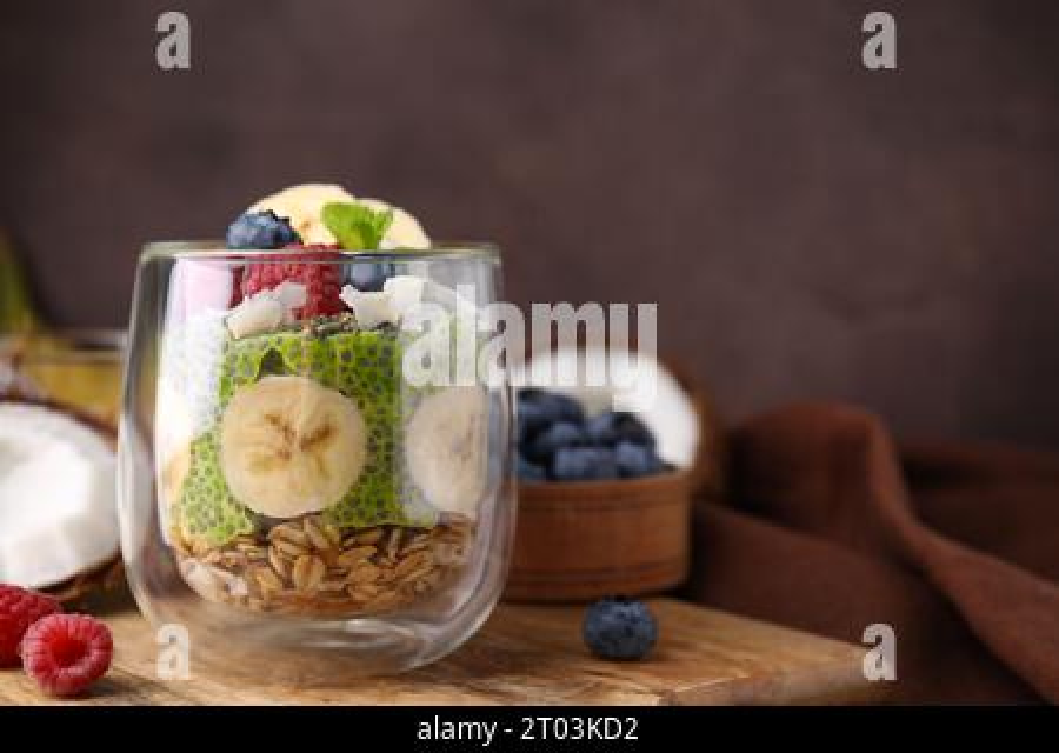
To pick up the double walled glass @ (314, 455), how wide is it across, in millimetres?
Somewhere near 89 millimetres.

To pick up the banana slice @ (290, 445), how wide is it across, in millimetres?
Somewhere near 31 millimetres.

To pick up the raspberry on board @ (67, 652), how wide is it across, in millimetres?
Somewhere near 21 millimetres.

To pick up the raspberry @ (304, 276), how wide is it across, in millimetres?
Somewhere near 22 millimetres.

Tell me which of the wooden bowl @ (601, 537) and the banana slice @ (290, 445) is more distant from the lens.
Probably the wooden bowl.

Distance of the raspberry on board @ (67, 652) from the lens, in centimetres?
52.7 centimetres from the camera.

